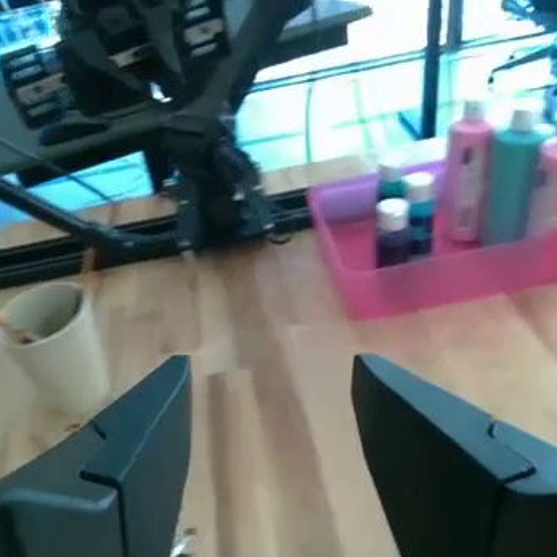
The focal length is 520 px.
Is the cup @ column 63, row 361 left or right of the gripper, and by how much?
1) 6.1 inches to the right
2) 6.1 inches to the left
2
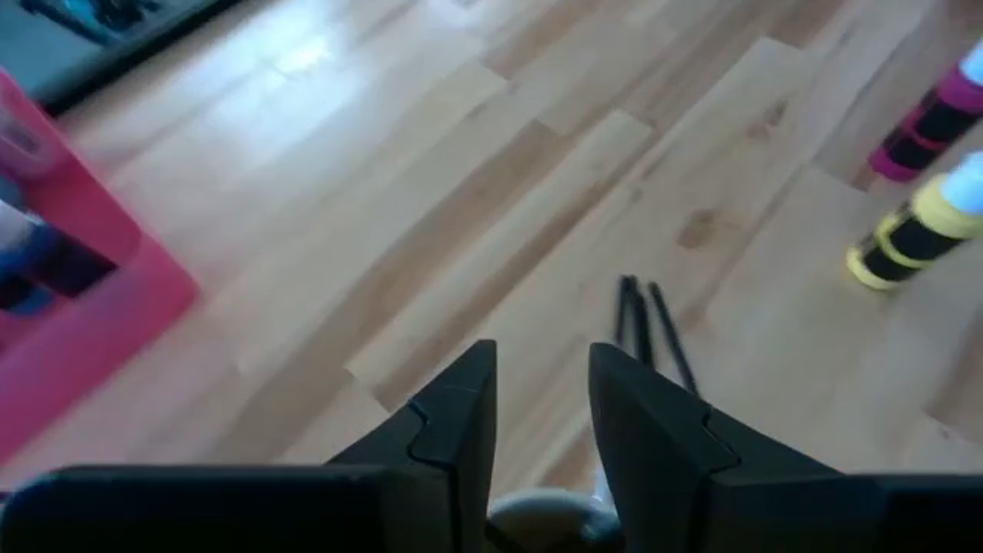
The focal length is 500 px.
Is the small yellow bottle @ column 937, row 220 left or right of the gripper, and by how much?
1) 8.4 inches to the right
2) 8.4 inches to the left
1
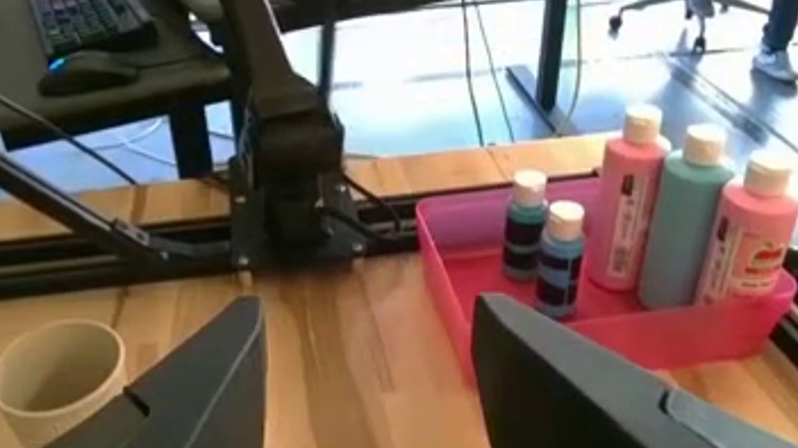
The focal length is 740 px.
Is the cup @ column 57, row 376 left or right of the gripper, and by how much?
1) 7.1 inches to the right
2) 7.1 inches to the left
2
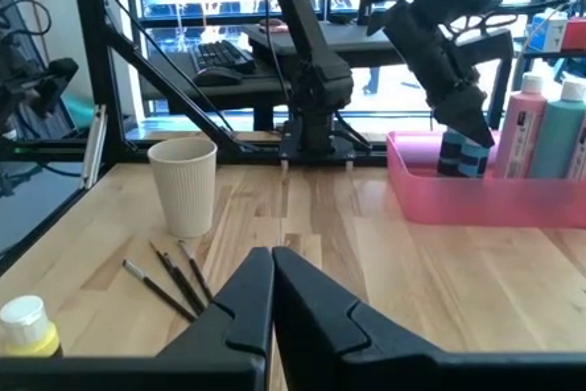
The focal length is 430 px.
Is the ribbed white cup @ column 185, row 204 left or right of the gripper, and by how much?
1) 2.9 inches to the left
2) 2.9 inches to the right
1
